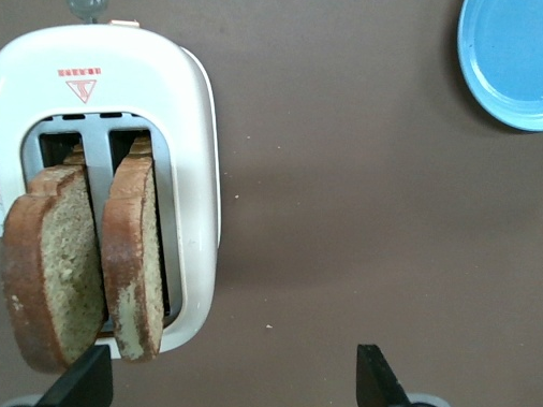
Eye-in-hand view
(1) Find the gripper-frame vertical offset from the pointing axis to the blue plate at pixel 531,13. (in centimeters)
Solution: 22.1 cm up
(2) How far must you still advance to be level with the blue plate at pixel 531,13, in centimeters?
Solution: 26.6 cm
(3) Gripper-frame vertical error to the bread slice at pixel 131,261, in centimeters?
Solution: 2.9 cm up
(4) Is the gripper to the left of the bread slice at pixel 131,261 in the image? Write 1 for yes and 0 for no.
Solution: 0
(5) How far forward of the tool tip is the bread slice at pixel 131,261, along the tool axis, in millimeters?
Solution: 32 mm
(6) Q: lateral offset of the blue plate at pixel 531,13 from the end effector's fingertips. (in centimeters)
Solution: 27.7 cm right
